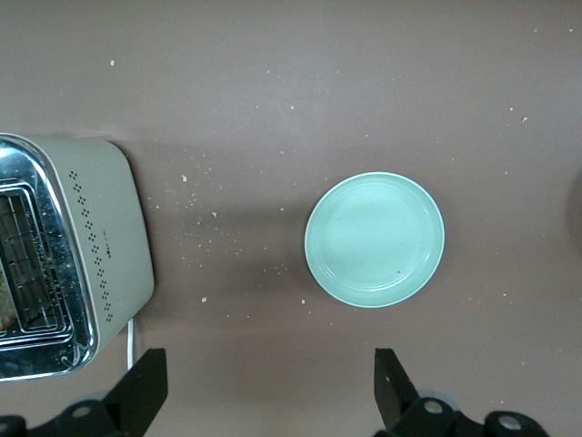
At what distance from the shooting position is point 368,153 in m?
0.496

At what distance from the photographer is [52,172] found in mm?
325

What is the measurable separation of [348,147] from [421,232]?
162 mm

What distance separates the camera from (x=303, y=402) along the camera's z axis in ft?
1.898

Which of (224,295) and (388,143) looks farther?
(224,295)

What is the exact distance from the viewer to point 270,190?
506mm

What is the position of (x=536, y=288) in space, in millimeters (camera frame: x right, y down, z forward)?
(375, 102, 540)

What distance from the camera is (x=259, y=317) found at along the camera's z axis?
0.546 meters

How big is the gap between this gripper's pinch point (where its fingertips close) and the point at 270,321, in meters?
0.395

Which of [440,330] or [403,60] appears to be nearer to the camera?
[403,60]

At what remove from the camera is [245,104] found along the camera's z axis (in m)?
0.480

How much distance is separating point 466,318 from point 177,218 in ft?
1.538

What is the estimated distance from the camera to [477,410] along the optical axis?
0.585 metres

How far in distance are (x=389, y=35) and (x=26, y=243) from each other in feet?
1.630

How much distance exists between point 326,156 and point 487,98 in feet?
0.770

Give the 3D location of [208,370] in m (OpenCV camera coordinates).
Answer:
(-0.137, 0.237, 0.564)

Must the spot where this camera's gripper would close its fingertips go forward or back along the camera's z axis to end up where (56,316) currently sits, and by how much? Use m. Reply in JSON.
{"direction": "forward", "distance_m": 0.181}

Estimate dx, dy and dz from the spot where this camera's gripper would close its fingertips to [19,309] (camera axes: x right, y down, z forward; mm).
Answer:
(-265, 25, 186)

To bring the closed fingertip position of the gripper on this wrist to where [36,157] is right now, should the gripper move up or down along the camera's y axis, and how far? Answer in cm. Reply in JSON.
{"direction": "up", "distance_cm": 12.1}

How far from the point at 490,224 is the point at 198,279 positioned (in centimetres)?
44.4

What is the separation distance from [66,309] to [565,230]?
2.158ft

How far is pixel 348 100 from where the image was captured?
18.93 inches

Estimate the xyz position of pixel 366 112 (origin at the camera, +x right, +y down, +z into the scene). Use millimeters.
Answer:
(99, -151, 484)

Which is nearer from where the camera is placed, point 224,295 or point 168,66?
point 168,66

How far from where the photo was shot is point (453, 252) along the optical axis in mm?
527
